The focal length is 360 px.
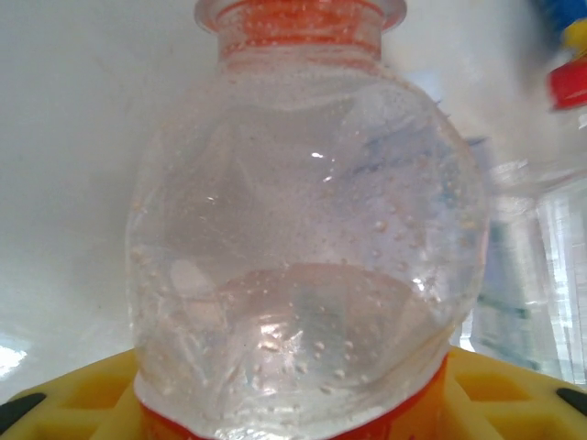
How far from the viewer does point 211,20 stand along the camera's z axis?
13.3 cm

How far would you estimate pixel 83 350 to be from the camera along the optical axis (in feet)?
0.403

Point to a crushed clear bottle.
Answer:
[303,248]

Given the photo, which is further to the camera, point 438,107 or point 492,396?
point 438,107

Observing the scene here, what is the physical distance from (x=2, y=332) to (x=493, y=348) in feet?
0.737

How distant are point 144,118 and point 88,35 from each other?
1.22 inches

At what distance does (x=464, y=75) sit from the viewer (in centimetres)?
18.0

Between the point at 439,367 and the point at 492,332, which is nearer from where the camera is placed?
the point at 439,367

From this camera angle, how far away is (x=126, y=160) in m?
0.125

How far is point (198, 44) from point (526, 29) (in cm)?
17.7

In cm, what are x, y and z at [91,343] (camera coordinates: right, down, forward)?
(-7.0, 4.3, 12.3)

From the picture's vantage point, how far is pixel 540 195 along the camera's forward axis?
20.7 centimetres

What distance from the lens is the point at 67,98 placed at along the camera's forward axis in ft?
0.384

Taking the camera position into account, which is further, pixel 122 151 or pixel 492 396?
pixel 122 151

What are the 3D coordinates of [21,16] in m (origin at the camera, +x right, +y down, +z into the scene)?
(-0.085, -0.063, 0.111)

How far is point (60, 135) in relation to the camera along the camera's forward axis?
11.7 cm

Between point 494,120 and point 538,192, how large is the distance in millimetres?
54

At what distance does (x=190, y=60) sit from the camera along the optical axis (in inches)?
5.15
